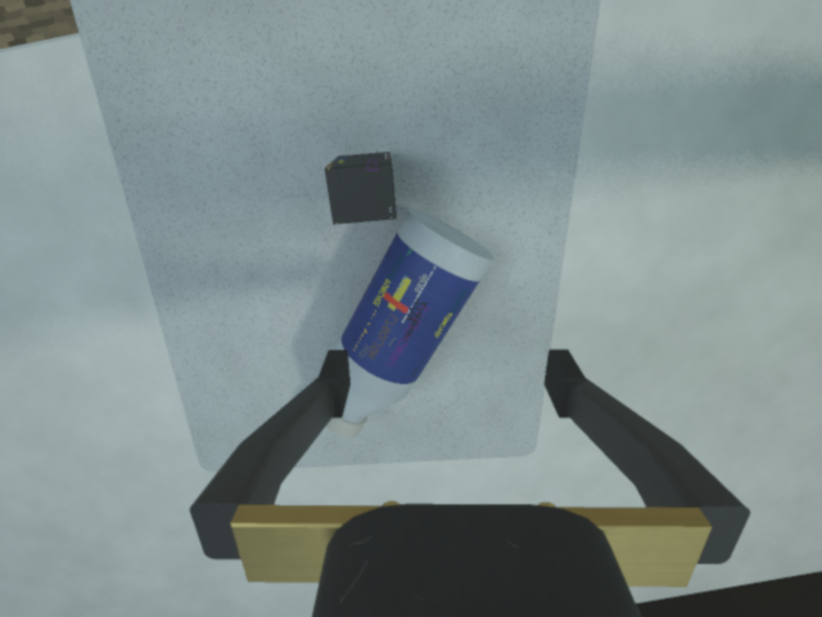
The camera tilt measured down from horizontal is 66°.
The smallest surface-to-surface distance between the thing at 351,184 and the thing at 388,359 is 9 mm.
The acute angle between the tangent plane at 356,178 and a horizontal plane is 0°.
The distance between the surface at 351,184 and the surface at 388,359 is 107 mm.
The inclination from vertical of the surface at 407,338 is 87°.
